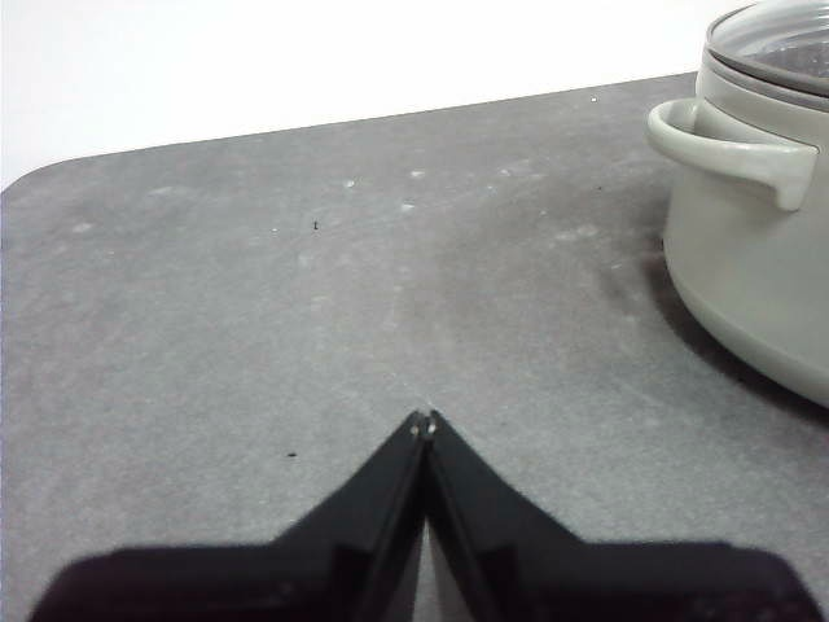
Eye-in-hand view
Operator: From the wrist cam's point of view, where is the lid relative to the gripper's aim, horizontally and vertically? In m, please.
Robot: 0.186 m right, 0.096 m up
